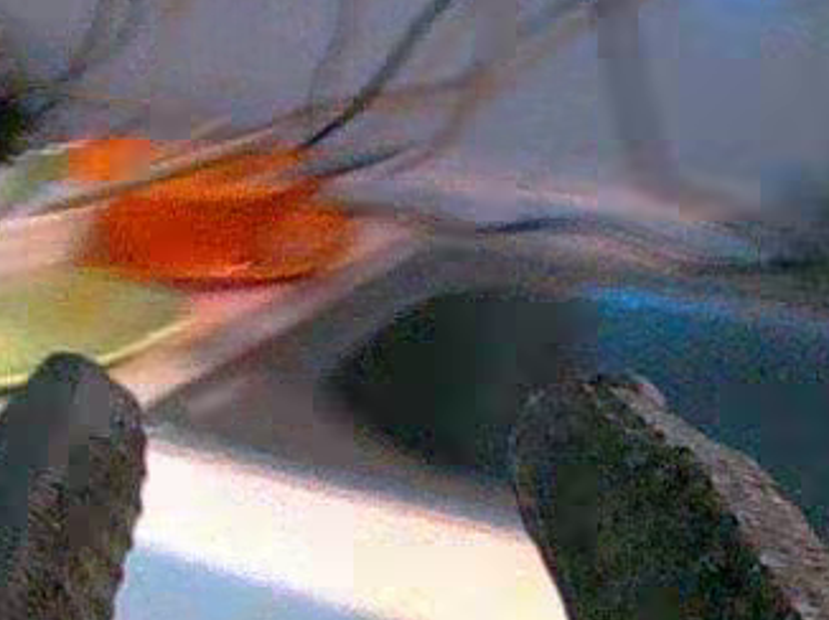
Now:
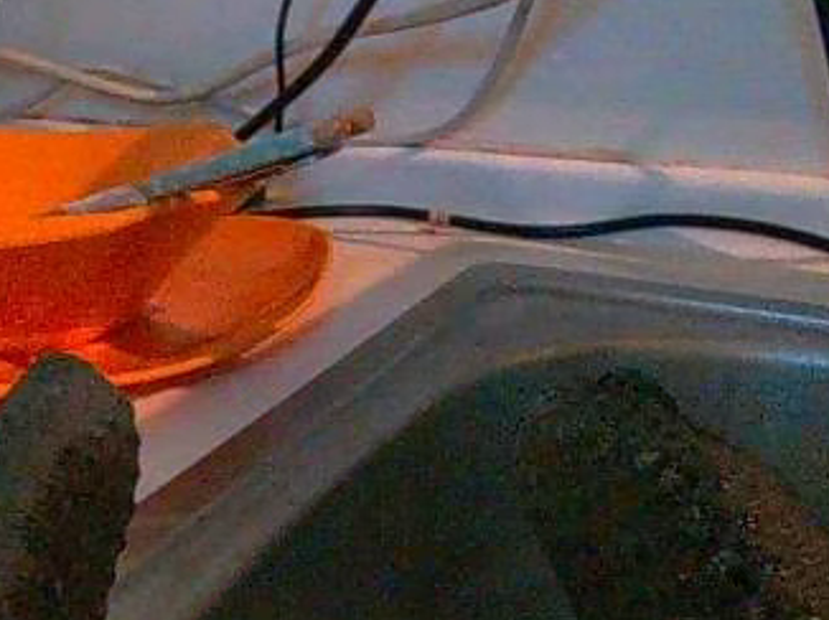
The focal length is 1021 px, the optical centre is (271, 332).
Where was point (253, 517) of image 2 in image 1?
[350, 332]
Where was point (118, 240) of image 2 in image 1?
[269, 203]
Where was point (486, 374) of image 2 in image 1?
[449, 290]
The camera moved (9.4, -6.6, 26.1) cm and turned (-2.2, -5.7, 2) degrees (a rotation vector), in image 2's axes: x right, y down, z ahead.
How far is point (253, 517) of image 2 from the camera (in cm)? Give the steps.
In image 1: (350, 332)
Lens distortion: small
Corrected for the turn = (350, 332) rotated by (2.2, 5.7, -2) degrees = (453, 288)
Disparity in y = 288 - 517 = -229 px
Pixels from centre = 288 - 332 = -44 px
Depth = (focal length * move down - pixels from centre * move ahead) / disparity = (1021 * (-6.6) - (-44) * 26.1) / (-229) = (-6738.6 - (-1148.4)) / (-229) = -5590.2 / (-229) = 24.4 cm
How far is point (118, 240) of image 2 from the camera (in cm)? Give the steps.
In image 1: (269, 203)
Lens distortion: small
Corrected for the turn = (269, 203) rotated by (2.2, 5.7, -2) degrees = (366, 161)
Disparity in x = 366 - 118 = 248 px
Pixels from centre = 366 - 271 = 95 px
Depth = (focal length * move right - pixels from centre * move ahead) / disparity = (1021 * 9.4 - 95 * 26.1) / 248 = (9597.4 - 2479.5) / 248 = 7117.9 / 248 = 28.7 cm
